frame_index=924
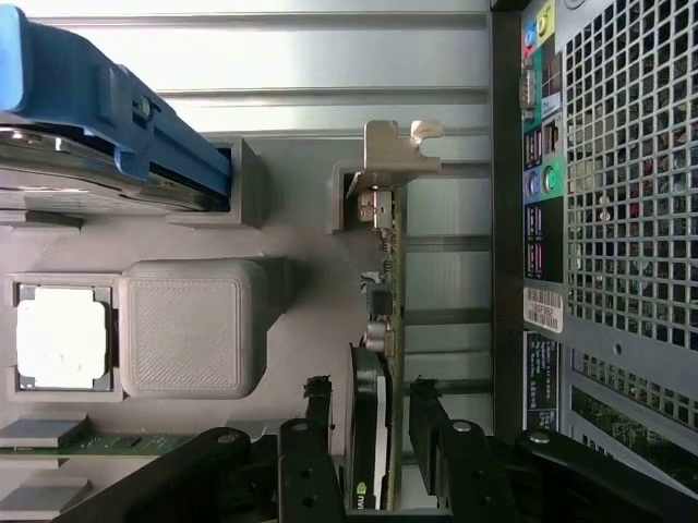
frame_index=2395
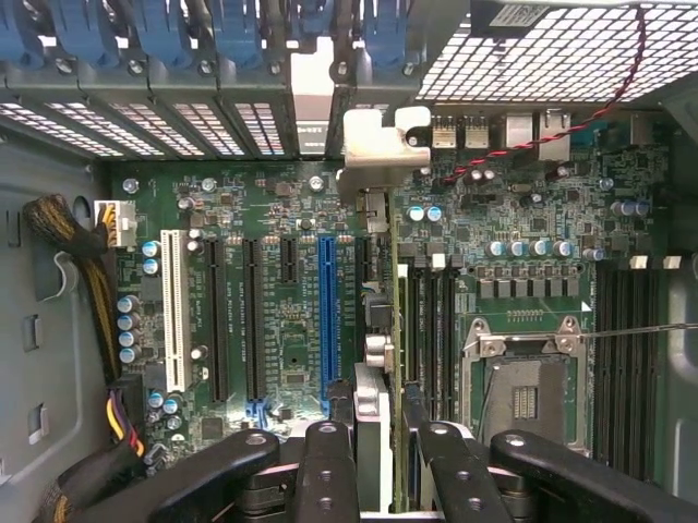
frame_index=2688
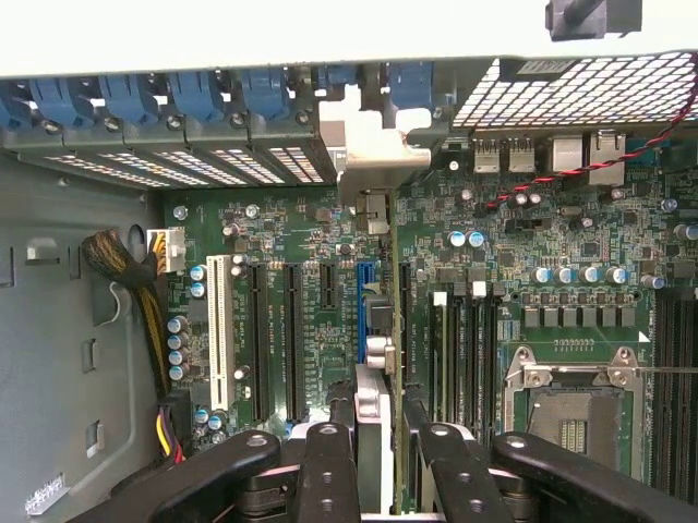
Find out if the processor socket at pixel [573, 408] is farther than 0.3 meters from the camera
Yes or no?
no
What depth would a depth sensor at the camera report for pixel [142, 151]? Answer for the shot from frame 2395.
0.211 meters from the camera.
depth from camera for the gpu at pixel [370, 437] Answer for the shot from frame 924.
Maybe 0.155 meters.
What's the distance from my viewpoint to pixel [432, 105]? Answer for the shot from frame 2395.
It's 0.210 meters away.
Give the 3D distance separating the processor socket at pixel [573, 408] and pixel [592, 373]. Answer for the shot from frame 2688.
About 0.023 meters apart.
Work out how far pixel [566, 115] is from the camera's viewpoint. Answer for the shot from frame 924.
Maybe 0.175 meters.
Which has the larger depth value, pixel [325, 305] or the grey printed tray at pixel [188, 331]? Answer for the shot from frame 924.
My answer is pixel [325, 305].
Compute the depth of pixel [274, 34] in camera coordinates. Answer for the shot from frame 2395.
Approximately 0.125 meters.
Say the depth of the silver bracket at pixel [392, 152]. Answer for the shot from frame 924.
Somewhere near 0.107 meters.
